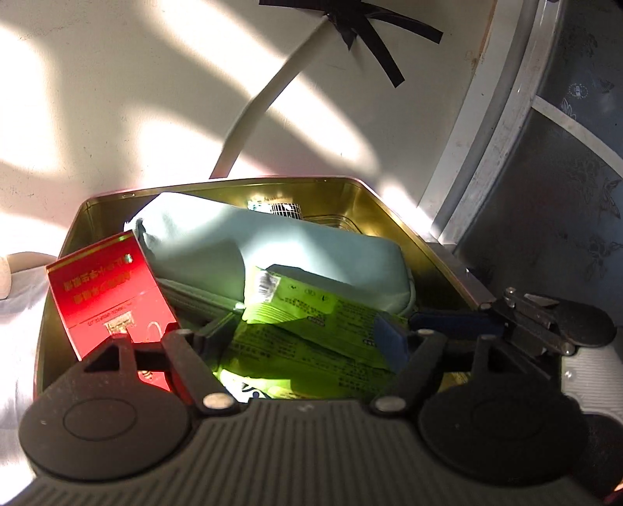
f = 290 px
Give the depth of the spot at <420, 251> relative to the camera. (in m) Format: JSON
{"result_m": 0.258}
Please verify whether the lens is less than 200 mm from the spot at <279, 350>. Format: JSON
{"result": true}
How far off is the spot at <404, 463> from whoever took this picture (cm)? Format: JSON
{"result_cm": 4.2}
